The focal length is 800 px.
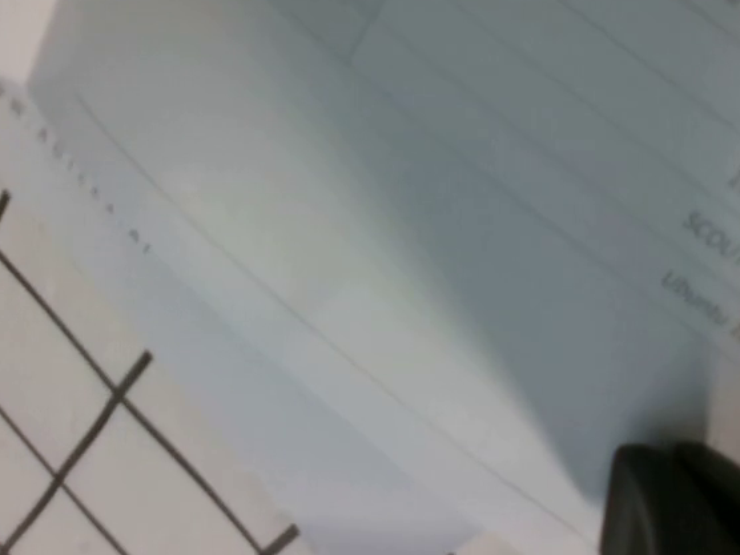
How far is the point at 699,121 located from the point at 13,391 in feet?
0.584

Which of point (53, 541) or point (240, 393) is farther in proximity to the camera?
point (53, 541)

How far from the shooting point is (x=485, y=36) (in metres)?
0.112

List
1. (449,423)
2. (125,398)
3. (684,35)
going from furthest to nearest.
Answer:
(125,398)
(449,423)
(684,35)

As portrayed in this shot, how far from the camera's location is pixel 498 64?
114 mm

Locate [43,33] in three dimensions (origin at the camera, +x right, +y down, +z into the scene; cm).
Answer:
(-6.3, -4.7, 15.7)

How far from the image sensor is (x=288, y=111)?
0.134m

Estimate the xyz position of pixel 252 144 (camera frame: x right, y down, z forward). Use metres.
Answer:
(-0.020, -0.023, 0.140)

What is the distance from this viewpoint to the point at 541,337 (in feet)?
0.412

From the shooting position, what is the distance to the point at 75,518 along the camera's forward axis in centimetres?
21.7

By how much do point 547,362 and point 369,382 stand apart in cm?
3.4

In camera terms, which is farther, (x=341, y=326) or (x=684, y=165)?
(x=341, y=326)

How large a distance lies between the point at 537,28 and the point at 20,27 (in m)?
0.105

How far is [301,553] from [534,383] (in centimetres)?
7.6

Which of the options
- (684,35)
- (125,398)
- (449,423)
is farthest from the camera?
(125,398)

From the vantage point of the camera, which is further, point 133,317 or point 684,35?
point 133,317

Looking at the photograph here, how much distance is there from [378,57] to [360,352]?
0.168 feet

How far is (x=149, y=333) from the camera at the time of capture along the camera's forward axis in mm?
173

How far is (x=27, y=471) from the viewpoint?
0.719 ft

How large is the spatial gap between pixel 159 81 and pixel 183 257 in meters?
0.033

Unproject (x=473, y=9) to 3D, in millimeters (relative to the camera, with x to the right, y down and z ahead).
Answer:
(14, -36, 111)

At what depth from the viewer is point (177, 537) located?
0.645 feet

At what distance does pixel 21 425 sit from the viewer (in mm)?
213
